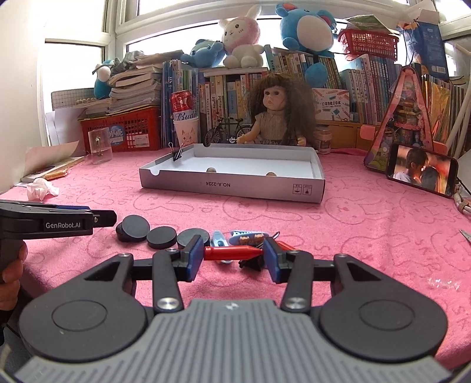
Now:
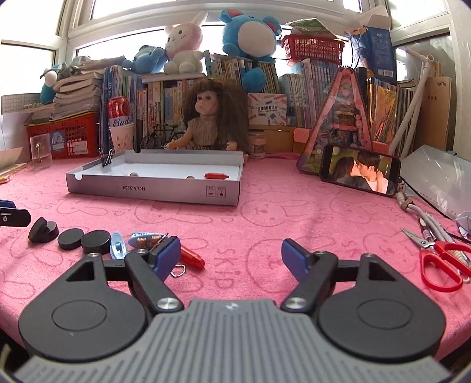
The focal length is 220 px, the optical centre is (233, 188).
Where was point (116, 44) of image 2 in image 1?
[167, 38]
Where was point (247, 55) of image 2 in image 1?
[307, 49]
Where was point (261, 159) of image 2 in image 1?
[327, 154]
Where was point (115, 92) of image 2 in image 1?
[176, 86]
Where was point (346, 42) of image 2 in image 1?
[399, 36]
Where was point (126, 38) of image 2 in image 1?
[177, 33]
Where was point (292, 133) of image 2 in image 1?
[356, 129]
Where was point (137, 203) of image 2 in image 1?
[223, 199]
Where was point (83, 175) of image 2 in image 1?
[160, 171]
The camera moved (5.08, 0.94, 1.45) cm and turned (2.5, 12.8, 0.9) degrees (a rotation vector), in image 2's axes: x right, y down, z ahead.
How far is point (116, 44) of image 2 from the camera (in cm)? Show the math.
In image 1: (167, 38)
Lens distortion: too large to triangulate
Estimated depth ≈ 72.3 cm
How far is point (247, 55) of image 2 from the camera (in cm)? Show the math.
In image 1: (307, 49)
Lens distortion: too large to triangulate
Estimated depth ≈ 63.1 cm
